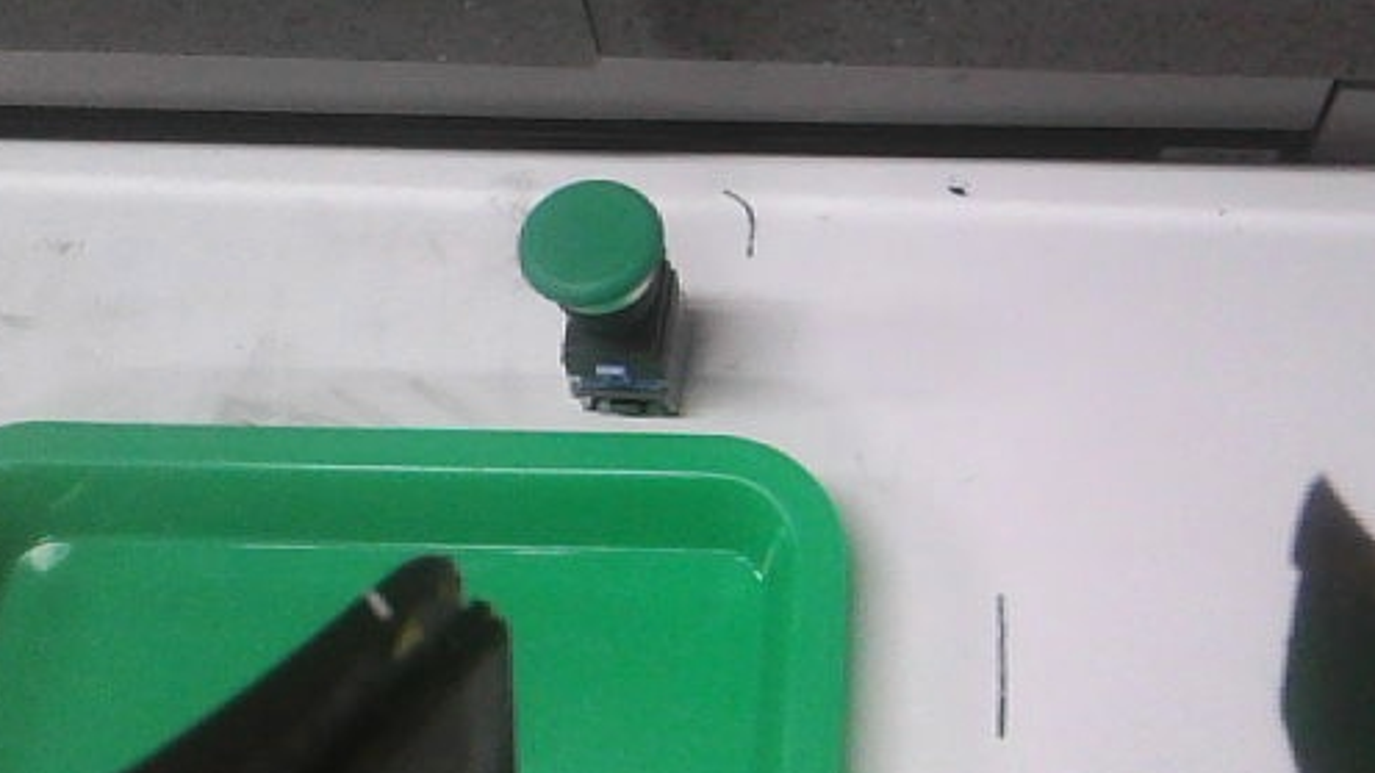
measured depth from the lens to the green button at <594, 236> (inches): 13.9
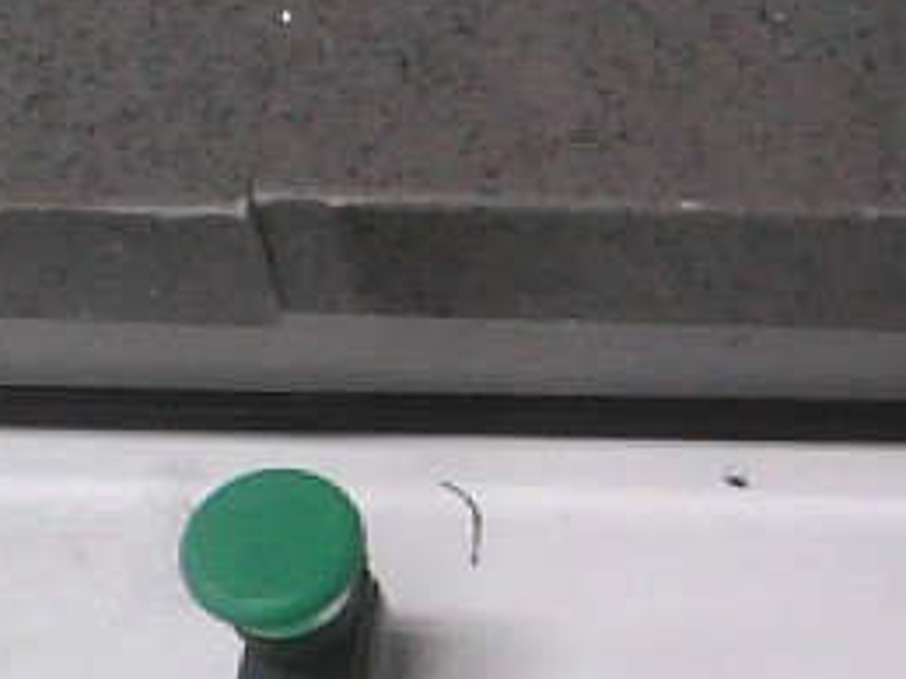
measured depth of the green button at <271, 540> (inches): 13.9
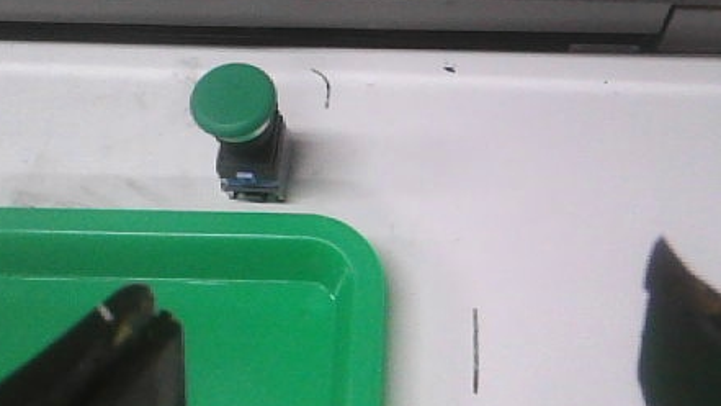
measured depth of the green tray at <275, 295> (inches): 15.0
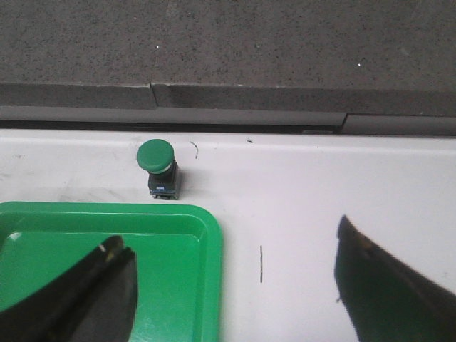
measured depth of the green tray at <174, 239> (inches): 15.0
